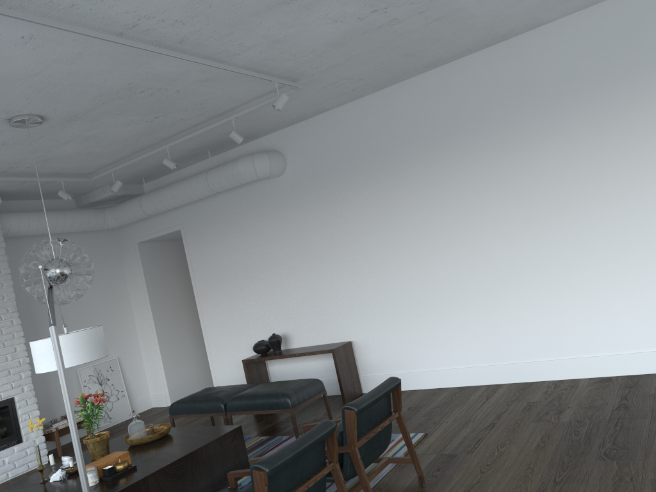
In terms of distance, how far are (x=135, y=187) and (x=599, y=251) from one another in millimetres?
6025

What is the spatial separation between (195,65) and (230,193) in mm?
3108

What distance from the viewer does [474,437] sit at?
4.35 m

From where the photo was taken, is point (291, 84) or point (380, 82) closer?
point (291, 84)

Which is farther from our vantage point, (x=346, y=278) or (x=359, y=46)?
(x=346, y=278)

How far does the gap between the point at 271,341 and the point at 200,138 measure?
8.20ft

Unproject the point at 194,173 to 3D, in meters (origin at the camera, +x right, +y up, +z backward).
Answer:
(-1.79, 0.97, -7.62)

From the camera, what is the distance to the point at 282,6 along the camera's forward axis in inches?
144

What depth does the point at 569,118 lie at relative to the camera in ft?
16.7

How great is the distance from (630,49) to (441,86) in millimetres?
1686

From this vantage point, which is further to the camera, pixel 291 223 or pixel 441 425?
pixel 291 223

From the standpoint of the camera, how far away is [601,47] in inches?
193

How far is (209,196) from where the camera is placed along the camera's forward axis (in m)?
7.52

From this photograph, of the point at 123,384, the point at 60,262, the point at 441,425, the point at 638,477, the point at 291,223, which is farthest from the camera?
the point at 123,384

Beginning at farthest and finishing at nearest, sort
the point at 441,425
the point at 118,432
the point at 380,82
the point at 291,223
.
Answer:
the point at 118,432, the point at 291,223, the point at 380,82, the point at 441,425

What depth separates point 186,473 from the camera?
411 centimetres

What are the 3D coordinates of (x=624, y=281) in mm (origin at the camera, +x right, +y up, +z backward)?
(2601, -312, -4987)

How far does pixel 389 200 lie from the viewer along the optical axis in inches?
241

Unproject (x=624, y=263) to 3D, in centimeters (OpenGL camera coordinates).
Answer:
(260, -15, -497)

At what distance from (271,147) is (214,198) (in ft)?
3.74

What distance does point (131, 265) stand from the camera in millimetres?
8491

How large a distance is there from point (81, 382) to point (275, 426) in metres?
3.24

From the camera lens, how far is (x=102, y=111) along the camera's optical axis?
15.9ft
